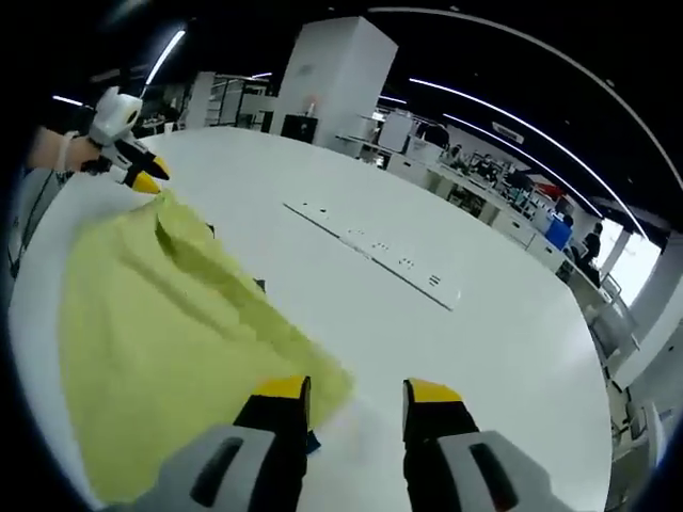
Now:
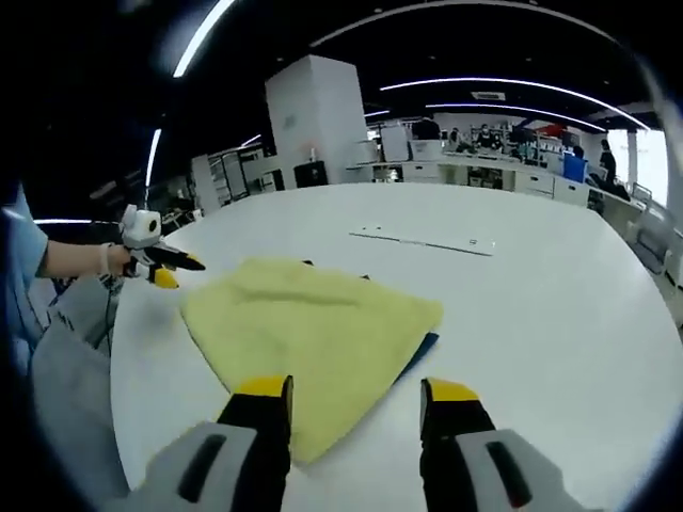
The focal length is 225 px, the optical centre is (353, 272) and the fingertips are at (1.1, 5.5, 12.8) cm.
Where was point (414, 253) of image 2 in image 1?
[348, 266]
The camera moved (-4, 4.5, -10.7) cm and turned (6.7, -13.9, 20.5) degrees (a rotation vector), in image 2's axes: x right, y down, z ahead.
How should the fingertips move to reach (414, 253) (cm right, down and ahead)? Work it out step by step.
Match in image 1: (348, 266)
Lens distortion: small
Corrected for the turn = (348, 266) rotated by (-6.7, 13.9, -20.5) degrees = (405, 284)
Shift in y = 284 - 253 = 31 px
Pixels from centre = 284 - 272 = 12 px
Depth = (focal length * move down - pixels from centre * move ahead) / shift = (225 * 4.5 - 12 * (-10.7)) / 31 = (1012.5 - (-128.4)) / 31 = 1140.9 / 31 = 36.8 cm
Right of the camera: about 10.2 cm
Down from the camera: about -3.3 cm
From the fingertips = (right, down, depth) - fingertips = (10.2, -3.3, 36.8) - (1.1, 5.5, 12.8) = (9.1, -8.8, 24.0) cm
Would the fingertips close on that exact spot? no
